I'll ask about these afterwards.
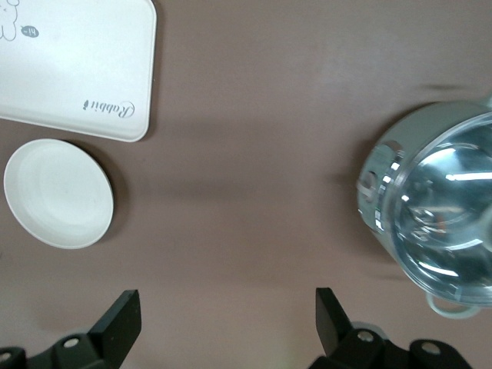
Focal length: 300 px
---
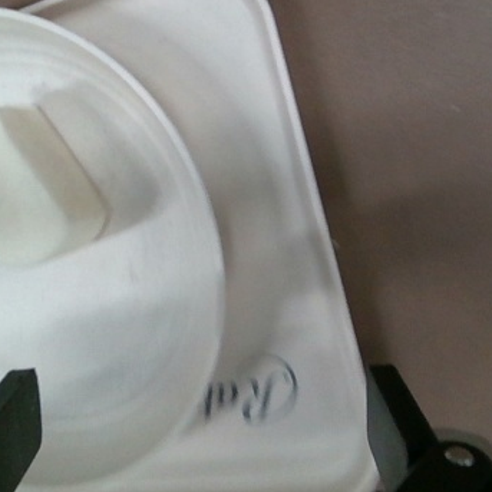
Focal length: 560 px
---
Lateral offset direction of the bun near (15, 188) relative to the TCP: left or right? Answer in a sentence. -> Relative to my fingers, the bun near (15, 188) is on my left.
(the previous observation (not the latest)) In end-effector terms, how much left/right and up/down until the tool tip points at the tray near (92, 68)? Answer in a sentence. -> The in-plane displacement between the gripper axis and the tray near (92, 68) amounts to 228 millimetres left and 206 millimetres up.
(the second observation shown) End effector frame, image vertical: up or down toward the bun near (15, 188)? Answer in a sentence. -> Aiming the end effector at the bun near (15, 188) requires, in the camera image, a move up.
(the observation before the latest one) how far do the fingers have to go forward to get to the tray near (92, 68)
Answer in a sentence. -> The remaining forward travel before the fingers are even with the tray near (92, 68) is 324 millimetres.
